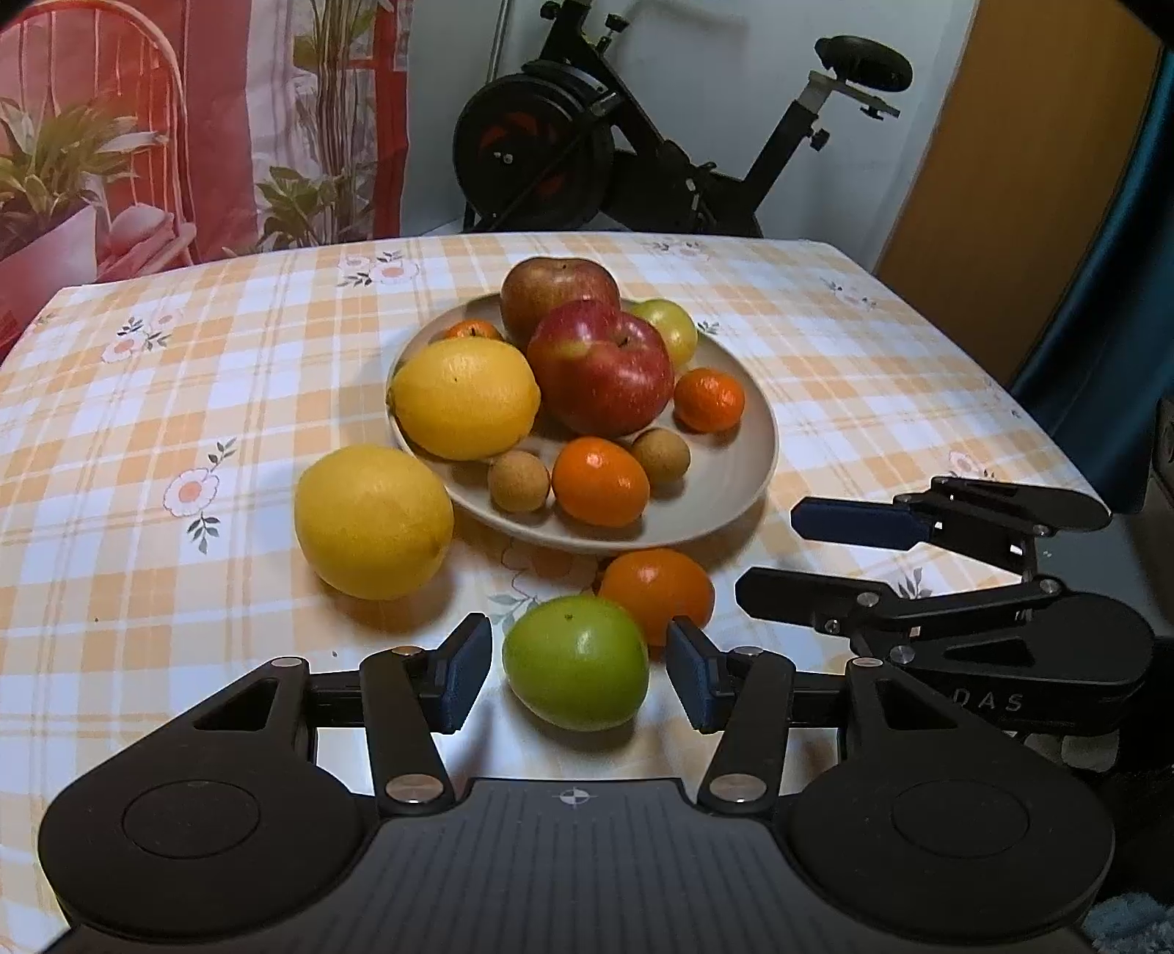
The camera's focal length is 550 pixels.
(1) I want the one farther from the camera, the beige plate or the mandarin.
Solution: beige plate
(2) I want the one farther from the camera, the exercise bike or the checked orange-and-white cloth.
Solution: exercise bike
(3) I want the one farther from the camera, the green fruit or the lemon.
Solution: lemon
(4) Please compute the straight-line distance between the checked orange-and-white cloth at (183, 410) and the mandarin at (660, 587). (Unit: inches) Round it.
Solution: 11
